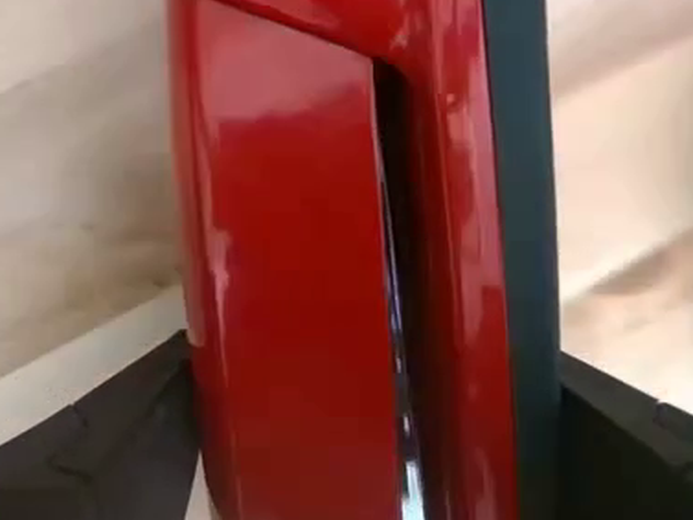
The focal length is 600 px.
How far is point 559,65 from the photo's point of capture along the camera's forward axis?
13.1 cm

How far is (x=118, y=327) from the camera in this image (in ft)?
0.36

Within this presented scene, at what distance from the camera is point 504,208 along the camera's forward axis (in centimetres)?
6.8

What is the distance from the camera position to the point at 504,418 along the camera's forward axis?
0.07m

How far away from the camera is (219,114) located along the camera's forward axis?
6.7 cm

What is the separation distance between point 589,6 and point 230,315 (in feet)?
0.36

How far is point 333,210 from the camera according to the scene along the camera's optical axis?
2.77 inches

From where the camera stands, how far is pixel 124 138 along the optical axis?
0.10 m

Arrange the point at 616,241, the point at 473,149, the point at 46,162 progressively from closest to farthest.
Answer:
the point at 473,149 < the point at 46,162 < the point at 616,241

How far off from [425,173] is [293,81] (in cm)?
1.8

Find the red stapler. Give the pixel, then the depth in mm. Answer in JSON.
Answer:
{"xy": [337, 248], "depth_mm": 71}

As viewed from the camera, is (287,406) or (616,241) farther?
(616,241)

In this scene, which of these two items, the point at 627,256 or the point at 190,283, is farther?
the point at 627,256

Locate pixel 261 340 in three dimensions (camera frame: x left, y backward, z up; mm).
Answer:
(11, -72, -10)

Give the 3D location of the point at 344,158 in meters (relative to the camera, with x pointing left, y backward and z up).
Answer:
(0.000, -0.069, 0.012)

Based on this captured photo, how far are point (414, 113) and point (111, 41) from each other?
2.56 inches

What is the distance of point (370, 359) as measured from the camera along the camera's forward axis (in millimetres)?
74
